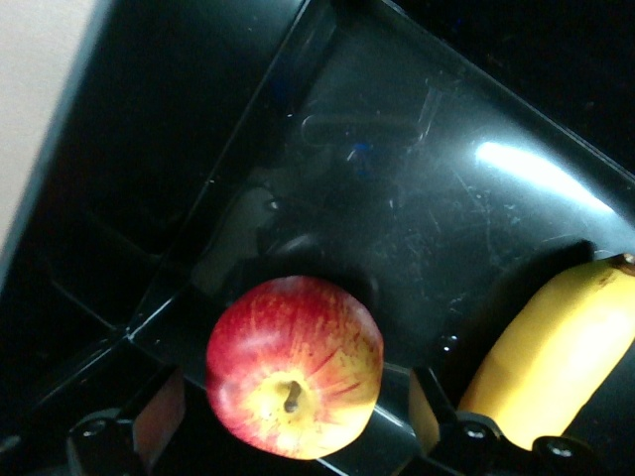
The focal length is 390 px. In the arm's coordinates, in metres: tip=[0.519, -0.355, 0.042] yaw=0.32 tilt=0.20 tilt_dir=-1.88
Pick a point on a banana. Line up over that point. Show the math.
Banana: pixel (559, 349)
Spot straight below the gripper: (296, 387)
Offset right in the image: about 0.108 m
Offset up in the image: about 0.018 m
Image right, in the arm's axes = (cos(yaw), sin(yaw)) = (cos(0.32), sin(0.32)) = (0.949, 0.315)
Image up, in the arm's axes = (-sin(yaw), cos(yaw)) = (-0.315, 0.949)
Move = offset right * image right + offset up * image up = 0.108 * (0.949, 0.315) + 0.018 * (-0.315, 0.949) = (0.097, 0.051) m
Goal = tip + move = (0.519, -0.355) + (0.097, 0.051) = (0.616, -0.304) m
Distance to move = sqrt(0.097^2 + 0.051^2) = 0.110 m
Lined up before moving (within 0.02 m)? 0.110 >= 0.02, so no
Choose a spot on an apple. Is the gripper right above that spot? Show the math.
Apple: pixel (296, 347)
Spot straight below the gripper: (296, 387)
Offset right in the image: about 0.005 m
Offset up in the image: about 0.032 m
Image right, in the arm's axes = (cos(yaw), sin(yaw)) = (cos(0.32), sin(0.32)) = (0.949, 0.315)
Image up, in the arm's axes = (-sin(yaw), cos(yaw)) = (-0.315, 0.949)
Move = offset right * image right + offset up * image up = 0.005 * (0.949, 0.315) + 0.032 * (-0.315, 0.949) = (-0.005, 0.032) m
Goal = tip + move = (0.519, -0.355) + (-0.005, 0.032) = (0.514, -0.323) m
Distance to move = sqrt((-0.005)^2 + 0.032^2) = 0.032 m
Lined up (within 0.02 m)? 0.032 >= 0.02, so no
